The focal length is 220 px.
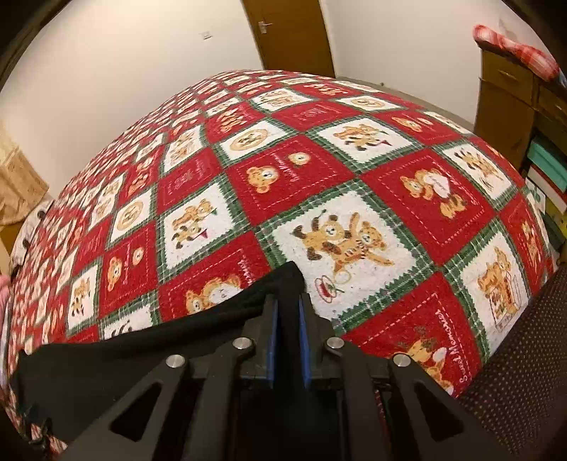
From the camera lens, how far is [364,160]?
0.178 metres

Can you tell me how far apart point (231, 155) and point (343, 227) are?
0.557 feet

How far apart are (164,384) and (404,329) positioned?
0.400 feet

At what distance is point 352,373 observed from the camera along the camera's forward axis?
5.9 cm

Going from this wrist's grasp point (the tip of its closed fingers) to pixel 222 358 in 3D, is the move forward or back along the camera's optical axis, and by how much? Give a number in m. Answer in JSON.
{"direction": "back", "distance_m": 0.061}

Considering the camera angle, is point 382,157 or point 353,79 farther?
point 353,79

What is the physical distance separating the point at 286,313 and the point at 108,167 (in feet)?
2.335

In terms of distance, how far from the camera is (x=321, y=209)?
0.160 metres

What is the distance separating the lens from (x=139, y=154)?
39.8 centimetres

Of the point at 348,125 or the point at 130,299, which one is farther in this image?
the point at 348,125

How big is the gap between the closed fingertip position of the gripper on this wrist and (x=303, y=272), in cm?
2.3

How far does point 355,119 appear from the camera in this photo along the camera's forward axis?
22.8 cm

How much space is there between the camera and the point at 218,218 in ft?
0.609

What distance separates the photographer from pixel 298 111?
10.88 inches

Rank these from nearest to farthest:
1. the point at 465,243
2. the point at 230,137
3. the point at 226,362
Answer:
1. the point at 226,362
2. the point at 465,243
3. the point at 230,137

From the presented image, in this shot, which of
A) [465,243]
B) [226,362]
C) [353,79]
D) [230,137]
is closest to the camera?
[226,362]

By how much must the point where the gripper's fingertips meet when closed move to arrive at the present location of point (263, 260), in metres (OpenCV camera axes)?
(-0.017, -0.026, 0.021)

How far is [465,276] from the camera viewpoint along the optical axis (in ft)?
0.360

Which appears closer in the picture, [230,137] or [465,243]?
[465,243]

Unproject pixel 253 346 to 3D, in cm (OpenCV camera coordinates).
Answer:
(-1.2, 3.9, 7.6)

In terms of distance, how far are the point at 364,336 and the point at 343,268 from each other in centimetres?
4.5

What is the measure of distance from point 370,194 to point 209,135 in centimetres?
28.8

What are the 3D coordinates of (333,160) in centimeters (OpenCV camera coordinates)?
(4.4, -7.7, 18.7)

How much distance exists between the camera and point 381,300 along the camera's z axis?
11.9cm

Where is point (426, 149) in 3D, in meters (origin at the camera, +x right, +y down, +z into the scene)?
(0.145, -0.097, 0.174)

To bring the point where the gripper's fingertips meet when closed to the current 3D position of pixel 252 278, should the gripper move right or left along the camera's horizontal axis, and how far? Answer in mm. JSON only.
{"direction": "left", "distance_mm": 23}

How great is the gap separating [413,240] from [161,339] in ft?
0.620
